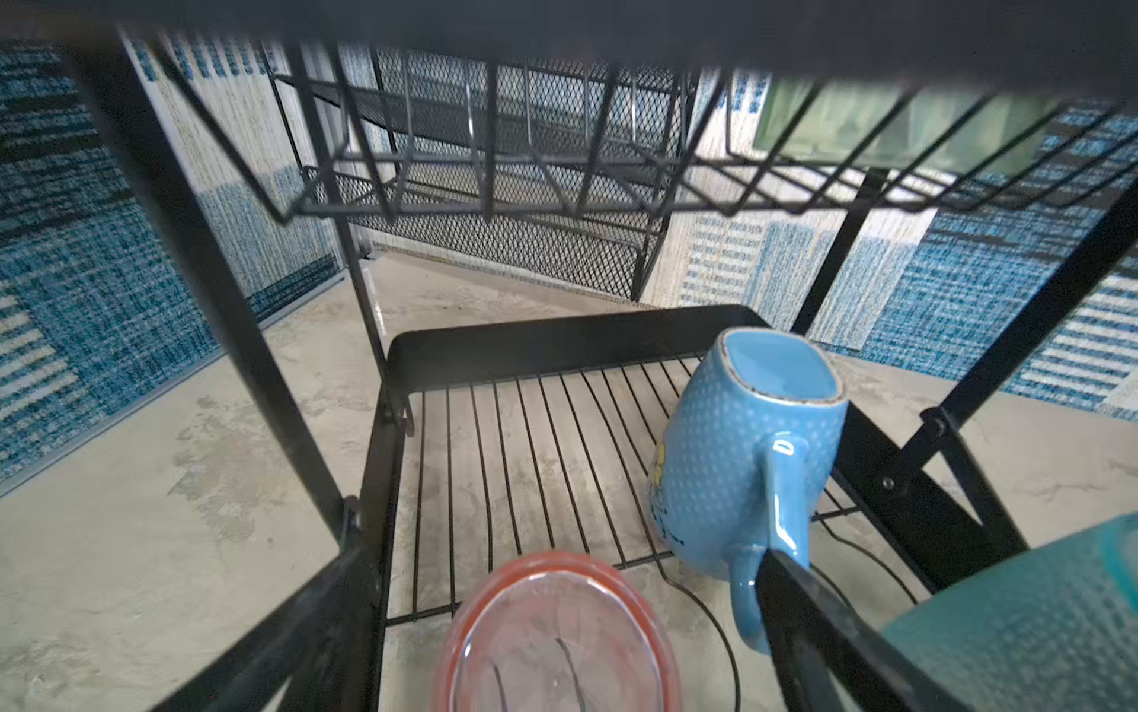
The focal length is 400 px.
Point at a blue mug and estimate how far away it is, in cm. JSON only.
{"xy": [753, 434], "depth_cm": 16.6}
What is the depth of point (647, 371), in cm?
36.1
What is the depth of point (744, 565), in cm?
16.6
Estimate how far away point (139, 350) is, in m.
0.371
